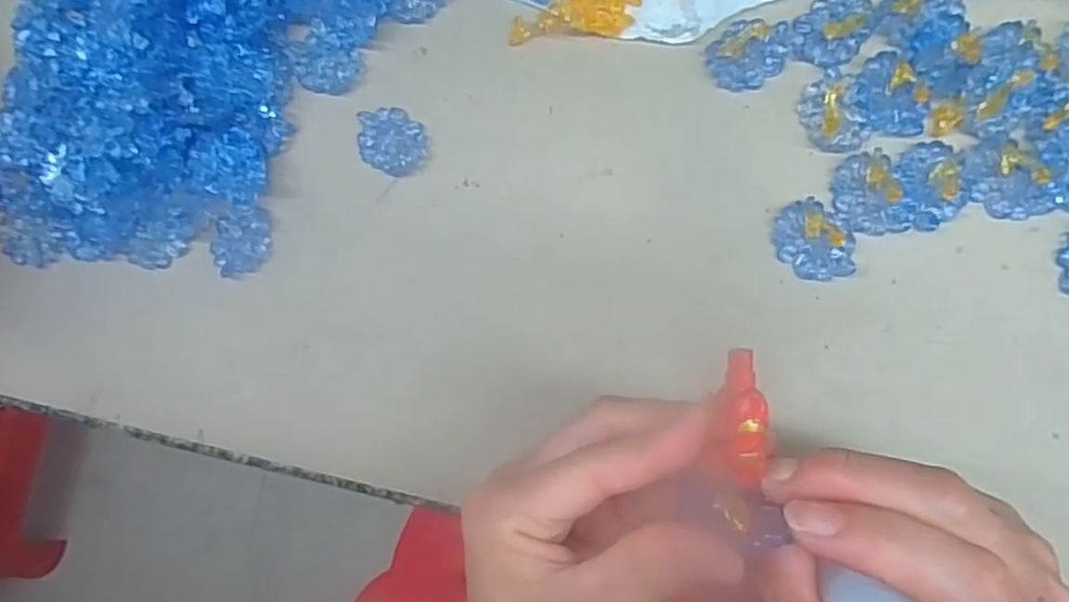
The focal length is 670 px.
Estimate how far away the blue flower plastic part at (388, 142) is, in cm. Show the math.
Endpoints: (356, 142), (428, 142)
True size ≈ 3.5 cm
Apparent size = 428 - 356 = 72 px
Distance from the camera = focal length * true size / apparent size = 670 * 3.5 / 72 = 32.6 cm
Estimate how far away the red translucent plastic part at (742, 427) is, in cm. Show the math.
Endpoints: (743, 348), (743, 486)
True size ≈ 3.9 cm
Apparent size = 486 - 348 = 138 px
Distance from the camera = focal length * true size / apparent size = 670 * 3.9 / 138 = 18.9 cm
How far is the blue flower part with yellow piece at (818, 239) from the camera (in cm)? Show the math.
Endpoints: (770, 239), (855, 239)
True size ≈ 3.8 cm
Apparent size = 855 - 770 = 85 px
Distance from the camera = focal length * true size / apparent size = 670 * 3.8 / 85 = 30.0 cm
